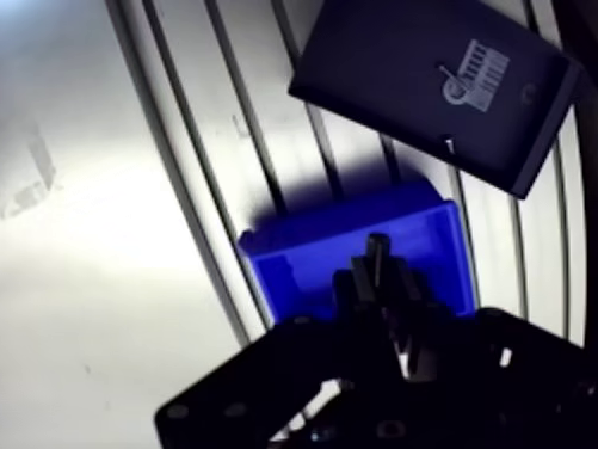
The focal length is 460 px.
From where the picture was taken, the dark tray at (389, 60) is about 33 centimeters away.
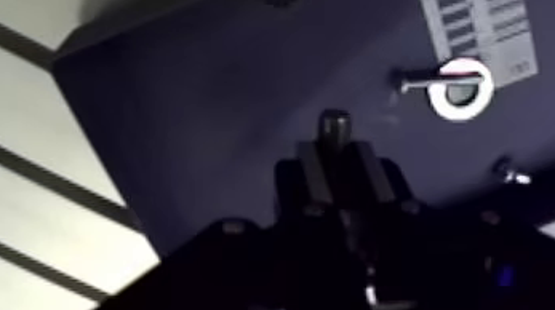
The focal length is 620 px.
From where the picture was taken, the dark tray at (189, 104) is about 21 centimeters away.
